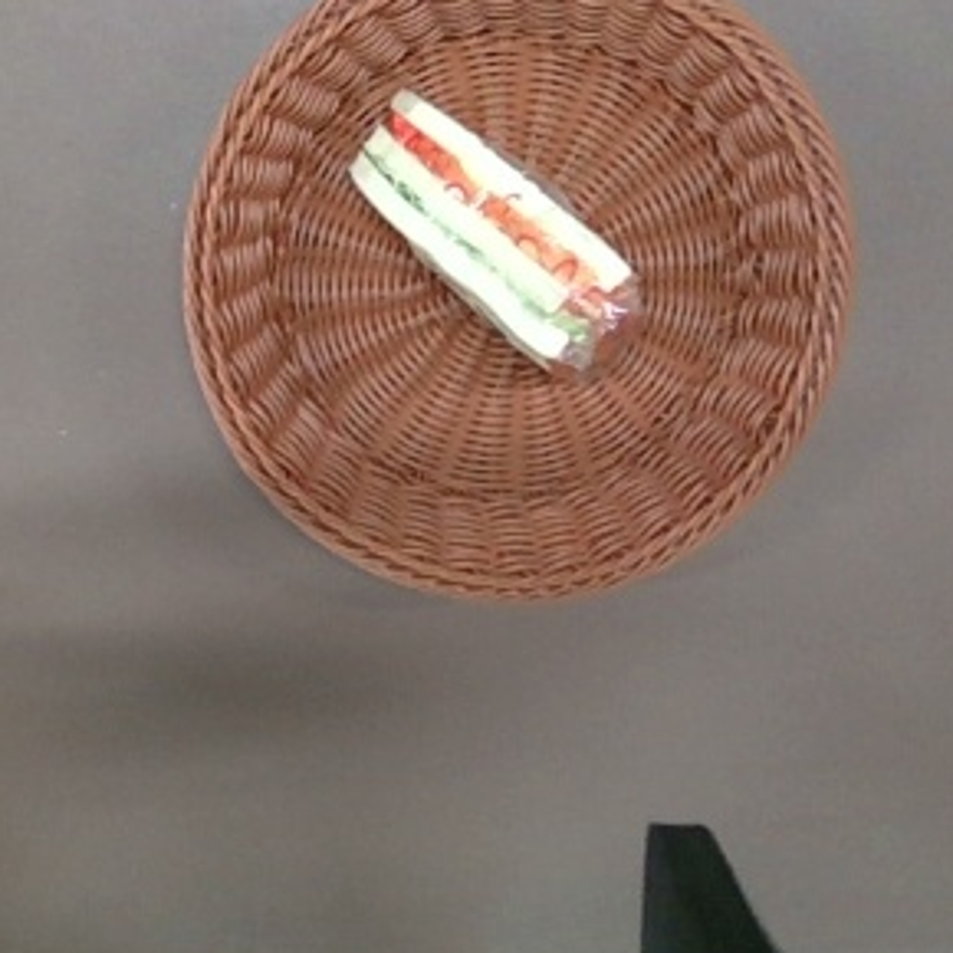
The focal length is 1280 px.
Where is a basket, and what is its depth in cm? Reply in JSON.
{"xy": [464, 468], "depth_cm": 61.8}
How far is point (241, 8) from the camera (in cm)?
58.8
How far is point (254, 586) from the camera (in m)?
0.646
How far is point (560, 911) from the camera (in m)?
0.680
